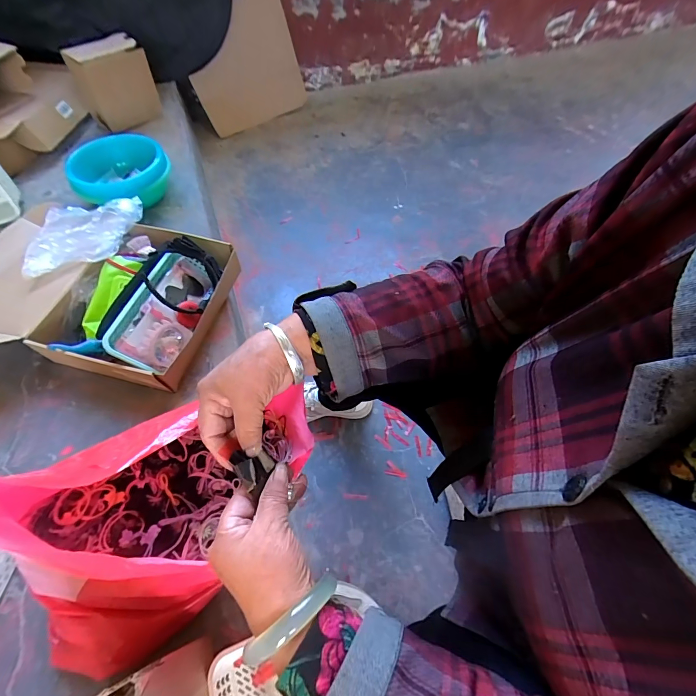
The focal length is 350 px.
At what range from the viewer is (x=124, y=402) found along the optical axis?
0.680 m

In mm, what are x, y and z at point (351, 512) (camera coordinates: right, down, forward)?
(7, 346, 739)

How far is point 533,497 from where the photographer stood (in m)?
0.231

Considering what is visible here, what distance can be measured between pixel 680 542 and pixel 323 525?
66.8 centimetres

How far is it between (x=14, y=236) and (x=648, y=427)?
1241 mm

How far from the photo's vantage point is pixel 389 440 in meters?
0.815

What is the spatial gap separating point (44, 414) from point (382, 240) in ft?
3.212

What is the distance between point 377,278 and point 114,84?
1.060 m

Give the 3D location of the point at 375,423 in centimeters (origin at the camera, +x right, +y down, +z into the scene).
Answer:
(6.5, 17.9, 83.5)

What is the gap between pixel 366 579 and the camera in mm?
677

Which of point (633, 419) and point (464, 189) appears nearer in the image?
point (633, 419)

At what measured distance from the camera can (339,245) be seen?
1.168 meters

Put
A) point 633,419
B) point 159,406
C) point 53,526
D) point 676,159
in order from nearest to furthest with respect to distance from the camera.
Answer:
point 633,419
point 676,159
point 53,526
point 159,406

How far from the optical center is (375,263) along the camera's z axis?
1127 mm

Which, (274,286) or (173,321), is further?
(274,286)

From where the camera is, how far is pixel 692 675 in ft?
0.499

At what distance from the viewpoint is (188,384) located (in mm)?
689

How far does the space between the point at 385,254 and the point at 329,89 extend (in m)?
1.169

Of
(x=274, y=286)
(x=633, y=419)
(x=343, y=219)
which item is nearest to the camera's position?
(x=633, y=419)

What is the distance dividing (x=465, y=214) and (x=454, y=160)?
38.8cm

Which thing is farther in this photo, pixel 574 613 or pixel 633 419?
pixel 574 613

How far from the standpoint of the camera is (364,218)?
1.221m

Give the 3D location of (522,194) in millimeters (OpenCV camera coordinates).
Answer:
(638, -564, 1291)
